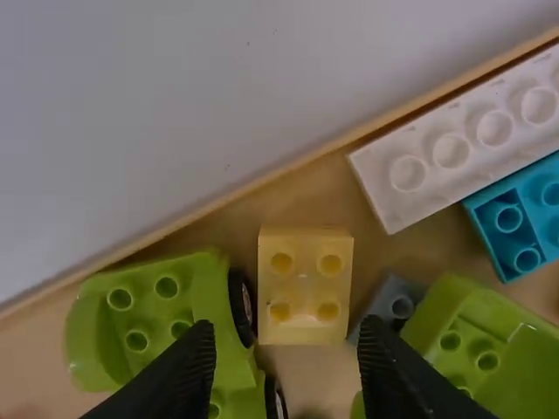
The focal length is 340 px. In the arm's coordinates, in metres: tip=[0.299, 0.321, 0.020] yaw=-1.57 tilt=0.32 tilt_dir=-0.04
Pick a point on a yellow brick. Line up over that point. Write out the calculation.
Yellow brick: pixel (305, 294)
Spot straight below the gripper: (287, 300)
Offset right in the picture ≈ 0.006 m
Offset up in the picture ≈ 0.002 m
Picture right, in the arm's axes = (cos(yaw), sin(yaw)) = (cos(-1.57), sin(-1.57)) = (0.001, -1.000)
Picture up, in the arm's axes = (-sin(yaw), cos(yaw)) = (1.000, 0.001)
Move = offset right × picture right + offset up × picture up = 0.006 × (0.001, -1.000) + 0.002 × (1.000, 0.001) = (0.002, -0.006) m
Target = tip + move = (0.299, 0.321) + (0.002, -0.006) = (0.301, 0.315) m
Distance to move = √(0.002² + (-0.006)²) = 0.006 m
Lined up before the move (within 0.02 m)? 0.006 < 0.02, so yes
